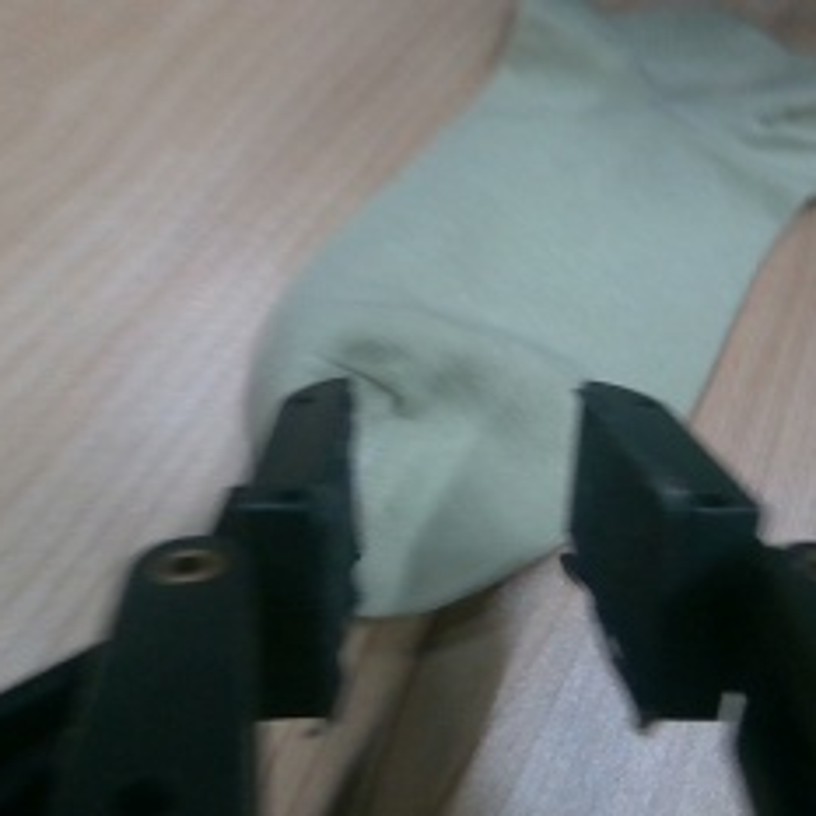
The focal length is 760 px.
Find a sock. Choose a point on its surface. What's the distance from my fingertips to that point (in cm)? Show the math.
Where the fingertips would meet: pixel (460, 471), depth ≈ 11.4 cm
Sock: pixel (537, 271), depth ≈ 15.5 cm
Forward = object depth − fingertip depth = 15.5 − 11.4 = 4.1 cm
Right of the fingertips ≈ 1.9 cm
Down from the fingertips ≈ -3.8 cm
Straight-line distance = √(forward² + right² + down²) = √(4.1² + 1.9² + (-3.8)²) = 5.9 cm
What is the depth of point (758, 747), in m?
0.067
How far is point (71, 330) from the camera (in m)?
0.135
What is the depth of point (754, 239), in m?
0.170
